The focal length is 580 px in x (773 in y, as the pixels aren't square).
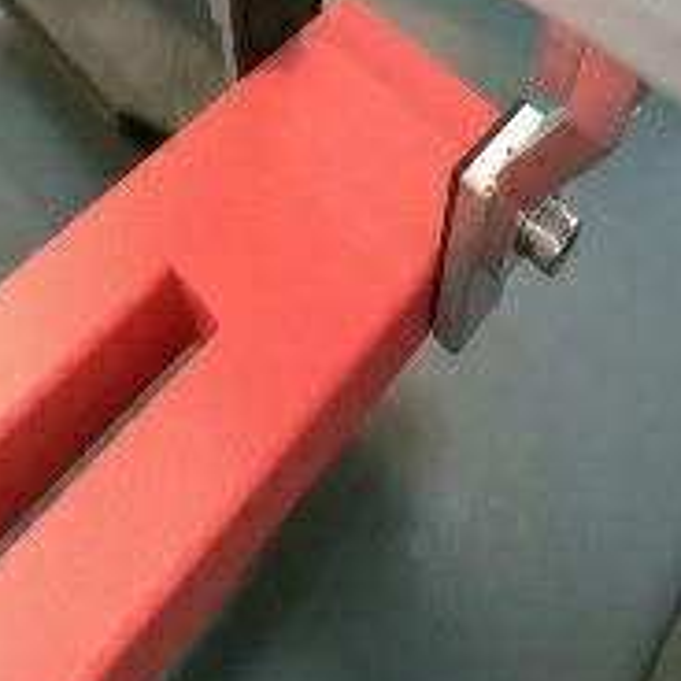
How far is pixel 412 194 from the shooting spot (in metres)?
0.136

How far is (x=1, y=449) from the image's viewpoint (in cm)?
11.8

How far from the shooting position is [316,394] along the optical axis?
0.117 metres

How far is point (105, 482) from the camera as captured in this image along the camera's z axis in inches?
4.37

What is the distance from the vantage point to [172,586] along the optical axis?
105 mm

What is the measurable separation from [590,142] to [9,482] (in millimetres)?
127

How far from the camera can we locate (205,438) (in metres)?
0.113

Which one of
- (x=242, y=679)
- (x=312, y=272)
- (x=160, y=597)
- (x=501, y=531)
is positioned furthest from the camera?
(x=501, y=531)

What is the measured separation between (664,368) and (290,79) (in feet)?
0.496

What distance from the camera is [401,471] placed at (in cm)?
18.6

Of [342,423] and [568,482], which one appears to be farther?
[568,482]

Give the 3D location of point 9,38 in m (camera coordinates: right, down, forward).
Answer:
(-0.157, -0.107, 0.264)

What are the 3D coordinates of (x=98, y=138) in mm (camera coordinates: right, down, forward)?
(-103, -64, 240)

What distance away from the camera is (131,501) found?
109mm

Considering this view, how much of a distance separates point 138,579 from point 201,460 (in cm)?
1.9

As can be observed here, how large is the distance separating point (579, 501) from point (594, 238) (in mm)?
86

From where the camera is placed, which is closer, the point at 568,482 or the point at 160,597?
the point at 160,597

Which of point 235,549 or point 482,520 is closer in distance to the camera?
point 235,549

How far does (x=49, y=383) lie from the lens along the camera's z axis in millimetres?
120

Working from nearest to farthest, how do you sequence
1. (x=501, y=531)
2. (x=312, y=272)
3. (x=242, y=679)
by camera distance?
(x=312, y=272) → (x=242, y=679) → (x=501, y=531)

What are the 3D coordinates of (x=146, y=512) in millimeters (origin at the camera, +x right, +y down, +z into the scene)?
(-36, 24, 108)

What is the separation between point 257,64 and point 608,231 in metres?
0.152

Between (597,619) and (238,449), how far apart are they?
0.119 m
